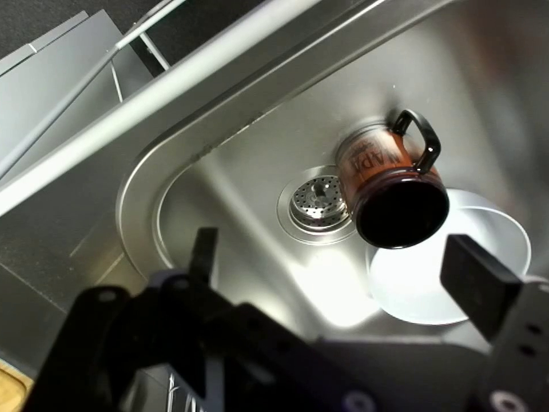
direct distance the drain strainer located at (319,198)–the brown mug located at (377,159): 0.097 m.
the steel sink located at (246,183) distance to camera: 0.464 m.
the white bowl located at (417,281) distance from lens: 0.549 m.
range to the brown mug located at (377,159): 0.417 m.
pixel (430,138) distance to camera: 0.393 m.
